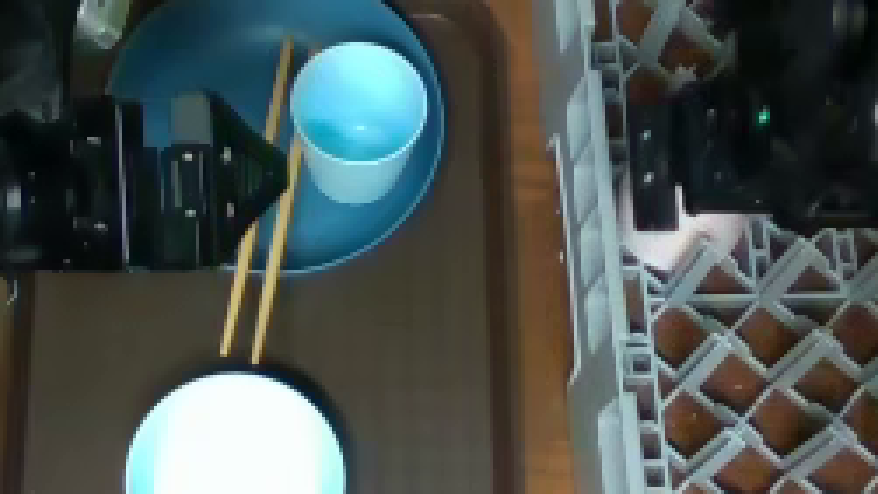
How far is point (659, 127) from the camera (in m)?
0.780
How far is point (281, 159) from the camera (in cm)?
63.2
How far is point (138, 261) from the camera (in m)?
0.578
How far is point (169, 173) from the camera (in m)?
0.584
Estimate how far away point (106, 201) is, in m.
0.578
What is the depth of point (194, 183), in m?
0.576
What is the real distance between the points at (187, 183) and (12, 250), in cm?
6.8
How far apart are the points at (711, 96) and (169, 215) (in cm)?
31.7
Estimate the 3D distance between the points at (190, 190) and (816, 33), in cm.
24.7
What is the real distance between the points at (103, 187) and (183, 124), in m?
0.038
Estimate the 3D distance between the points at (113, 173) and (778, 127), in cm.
32.0
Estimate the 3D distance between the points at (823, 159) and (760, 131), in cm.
3.4
